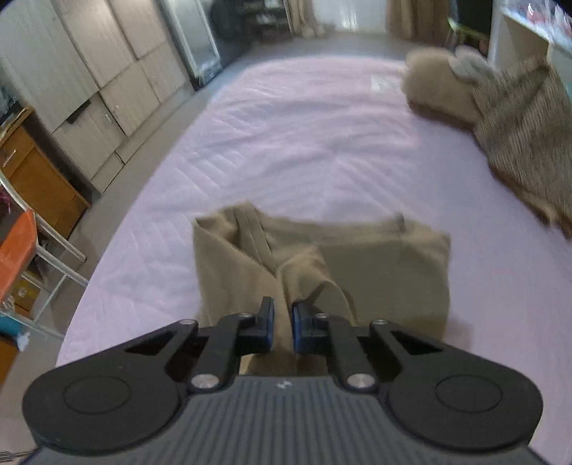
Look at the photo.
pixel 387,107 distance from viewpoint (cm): 36.2
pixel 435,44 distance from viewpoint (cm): 178.8
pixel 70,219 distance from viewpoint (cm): 118.4
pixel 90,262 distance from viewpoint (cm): 108.7
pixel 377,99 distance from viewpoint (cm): 37.7
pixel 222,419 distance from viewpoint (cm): 4.3
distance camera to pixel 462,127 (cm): 31.3
